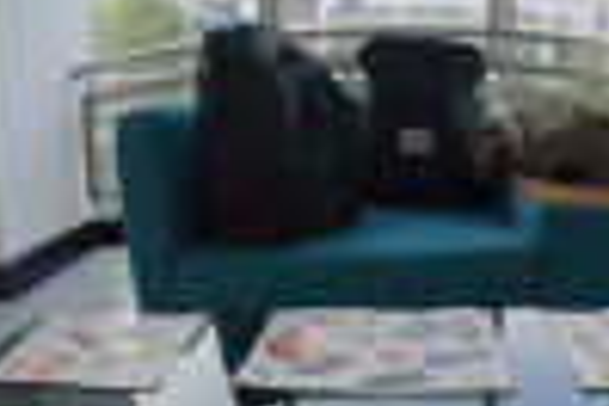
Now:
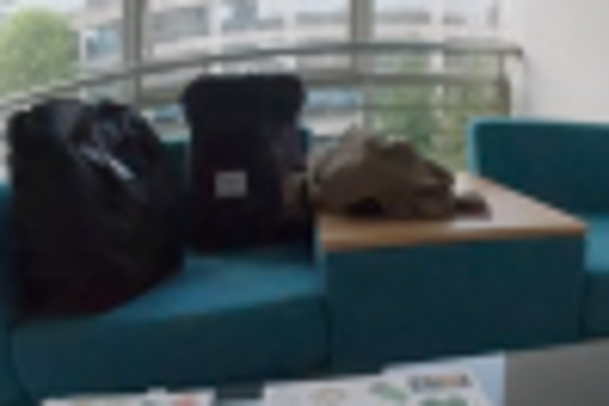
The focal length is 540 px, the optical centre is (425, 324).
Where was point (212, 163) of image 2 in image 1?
[395, 118]
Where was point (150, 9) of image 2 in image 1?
out of view
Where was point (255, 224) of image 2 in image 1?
[439, 182]
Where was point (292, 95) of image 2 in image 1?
[471, 63]
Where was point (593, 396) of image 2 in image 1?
out of view
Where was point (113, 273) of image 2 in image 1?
[308, 208]
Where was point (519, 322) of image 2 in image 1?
out of view
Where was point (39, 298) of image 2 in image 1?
[214, 228]
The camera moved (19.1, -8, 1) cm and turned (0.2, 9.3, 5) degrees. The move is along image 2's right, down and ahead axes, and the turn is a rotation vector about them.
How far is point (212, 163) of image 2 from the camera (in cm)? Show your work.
In image 1: (395, 118)
Lens distortion: too large to triangulate
Estimated depth ≈ 115.6 cm
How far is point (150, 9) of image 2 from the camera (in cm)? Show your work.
In image 1: out of view, so can't triangulate
Estimated depth ≈ 234.5 cm
